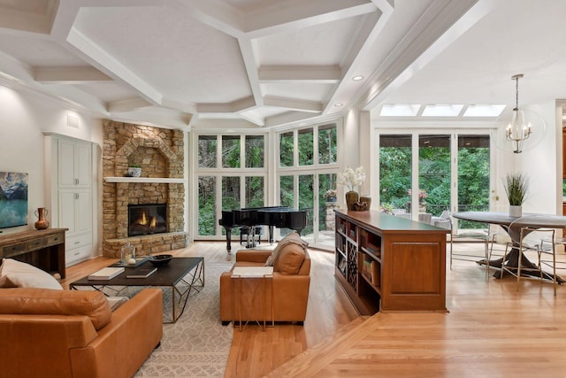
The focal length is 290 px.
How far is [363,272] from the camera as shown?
3420 mm

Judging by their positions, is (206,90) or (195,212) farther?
(195,212)

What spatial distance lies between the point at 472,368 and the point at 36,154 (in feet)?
20.5

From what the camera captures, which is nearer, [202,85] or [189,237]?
[202,85]

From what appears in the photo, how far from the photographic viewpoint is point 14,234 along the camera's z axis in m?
4.20

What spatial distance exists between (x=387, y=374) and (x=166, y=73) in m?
4.60

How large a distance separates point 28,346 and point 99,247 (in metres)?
5.03

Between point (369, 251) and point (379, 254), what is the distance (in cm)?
21

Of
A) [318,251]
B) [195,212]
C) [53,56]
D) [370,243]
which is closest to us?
[370,243]

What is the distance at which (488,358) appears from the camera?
2.07 meters

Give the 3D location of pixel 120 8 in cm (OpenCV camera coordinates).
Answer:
(-152, -169, 276)

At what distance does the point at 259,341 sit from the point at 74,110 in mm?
5469

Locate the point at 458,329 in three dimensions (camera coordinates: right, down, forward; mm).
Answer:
(1465, 1174, 2461)

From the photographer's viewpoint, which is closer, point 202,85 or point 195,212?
point 202,85

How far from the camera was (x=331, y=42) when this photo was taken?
3.45 m

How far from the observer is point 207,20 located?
2701 millimetres

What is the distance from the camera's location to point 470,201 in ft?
22.2

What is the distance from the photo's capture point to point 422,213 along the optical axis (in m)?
6.61

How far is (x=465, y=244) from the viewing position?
6746mm

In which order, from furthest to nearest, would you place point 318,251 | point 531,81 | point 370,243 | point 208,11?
point 318,251 → point 531,81 → point 370,243 → point 208,11

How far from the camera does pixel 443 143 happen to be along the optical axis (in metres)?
6.83

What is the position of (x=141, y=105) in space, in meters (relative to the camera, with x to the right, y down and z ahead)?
(-2.75, -1.62, 5.74)

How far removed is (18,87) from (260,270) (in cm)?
466
